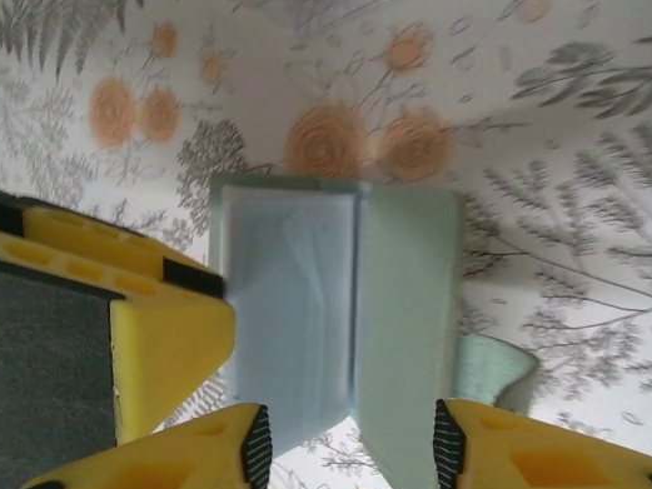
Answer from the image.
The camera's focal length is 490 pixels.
### Distance of the surface at [531, 28] from the lens? Report lengths in centimetres. No need to be exact.
17 cm

### Estimate depth: the surface at [157, 303]. Report lengths in centimetres. No need to be exact.
11 cm

### What's the 3D distance the surface at [202, 115] to the surface at [237, 49]? Report lengths in centimetres. No need to be exact.
4 cm

### Would you say the surface at [202, 115] or the surface at [105, 148] is farther from the camera?
the surface at [105, 148]

### How far is the surface at [157, 303] away from the surface at [302, 435]? Report lengths in centimetres. No need to be exact.
10 cm

### Let me know the depth of the surface at [237, 49]. Report lengths in centimetres. No need to be exact.
24 cm

### Can you tell how far the surface at [302, 435] is from the camera? Report lengths in centimetres. No need to be exact.
19 cm

